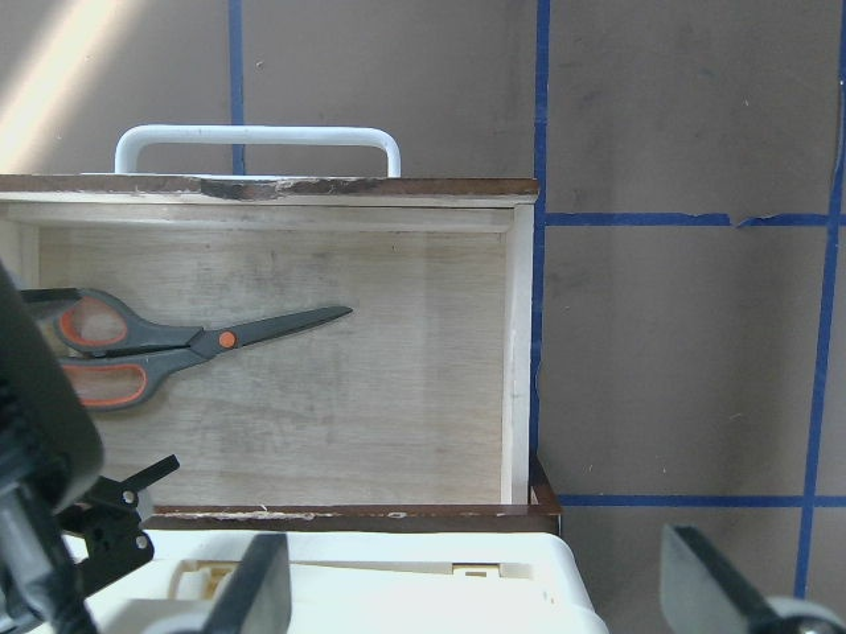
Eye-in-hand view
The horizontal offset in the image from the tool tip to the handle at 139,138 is 17.6 centimeters to the left.
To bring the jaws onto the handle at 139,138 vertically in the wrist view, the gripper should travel 14.0 centimeters up.
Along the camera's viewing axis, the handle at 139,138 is 34.8 centimeters out.
